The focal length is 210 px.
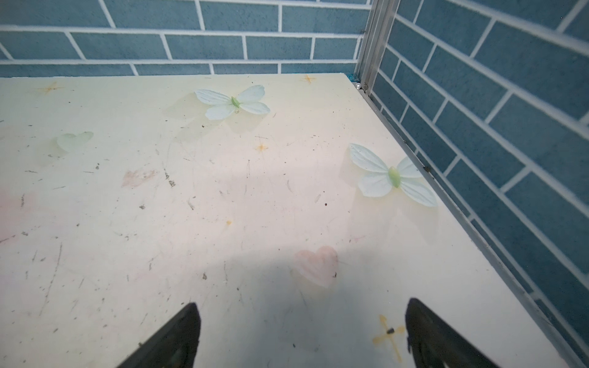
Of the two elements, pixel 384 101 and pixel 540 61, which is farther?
pixel 384 101

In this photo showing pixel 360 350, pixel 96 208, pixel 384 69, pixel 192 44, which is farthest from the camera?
pixel 384 69

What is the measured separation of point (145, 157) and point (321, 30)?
0.345 m

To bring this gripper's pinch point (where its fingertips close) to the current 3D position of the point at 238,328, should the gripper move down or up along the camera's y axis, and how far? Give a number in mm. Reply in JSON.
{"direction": "down", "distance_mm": 35}

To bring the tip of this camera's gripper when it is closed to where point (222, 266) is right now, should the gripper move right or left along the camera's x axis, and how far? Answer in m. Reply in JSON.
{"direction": "left", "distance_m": 0.060}

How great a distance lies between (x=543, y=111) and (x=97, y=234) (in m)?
0.411

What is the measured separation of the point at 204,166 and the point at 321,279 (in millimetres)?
163

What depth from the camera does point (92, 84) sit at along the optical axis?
0.306m

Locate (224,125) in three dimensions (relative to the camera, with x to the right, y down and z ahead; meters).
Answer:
(-0.100, -0.083, 0.274)

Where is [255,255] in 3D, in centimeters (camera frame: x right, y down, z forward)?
(-3.6, 4.9, 17.1)

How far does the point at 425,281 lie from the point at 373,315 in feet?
0.183

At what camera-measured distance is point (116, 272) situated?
0.505 feet

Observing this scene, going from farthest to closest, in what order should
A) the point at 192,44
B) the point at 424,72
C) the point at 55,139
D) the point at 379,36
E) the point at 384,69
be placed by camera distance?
the point at 384,69 > the point at 379,36 > the point at 192,44 > the point at 424,72 > the point at 55,139

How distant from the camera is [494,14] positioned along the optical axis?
22.5cm

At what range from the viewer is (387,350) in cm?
14.0

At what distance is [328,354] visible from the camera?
0.136 m

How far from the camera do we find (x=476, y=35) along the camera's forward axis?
0.800ft

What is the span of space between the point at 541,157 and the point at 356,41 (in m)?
0.332

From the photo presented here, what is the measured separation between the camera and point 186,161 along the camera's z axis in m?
0.229

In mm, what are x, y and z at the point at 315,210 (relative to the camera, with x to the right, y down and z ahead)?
(15, 17, 204)

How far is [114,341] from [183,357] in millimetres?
91

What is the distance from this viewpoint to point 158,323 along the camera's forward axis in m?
0.137

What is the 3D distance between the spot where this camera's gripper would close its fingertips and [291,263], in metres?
0.076

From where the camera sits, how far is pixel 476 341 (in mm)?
148

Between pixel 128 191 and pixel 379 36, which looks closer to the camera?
pixel 128 191

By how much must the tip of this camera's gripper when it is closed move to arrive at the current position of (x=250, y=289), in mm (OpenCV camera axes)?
(-36, 18, 61)
